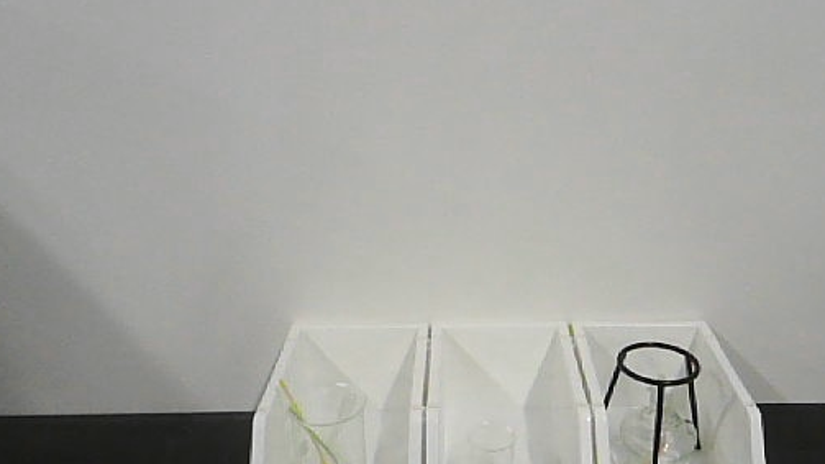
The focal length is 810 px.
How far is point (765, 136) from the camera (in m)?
0.840
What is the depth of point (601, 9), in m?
0.783
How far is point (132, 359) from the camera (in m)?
0.927
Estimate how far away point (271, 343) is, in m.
0.915
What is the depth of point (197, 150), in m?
0.830
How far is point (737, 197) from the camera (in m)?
0.865
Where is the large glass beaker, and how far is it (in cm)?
(322, 420), 92.7 cm
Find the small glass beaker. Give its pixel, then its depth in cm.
(491, 445), 88.0 cm
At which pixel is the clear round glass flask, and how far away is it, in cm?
(676, 435), 85.2 cm
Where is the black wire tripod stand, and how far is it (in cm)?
(620, 368), 92.0 cm
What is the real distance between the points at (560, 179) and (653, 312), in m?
0.191
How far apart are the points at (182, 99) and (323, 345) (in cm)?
29.6
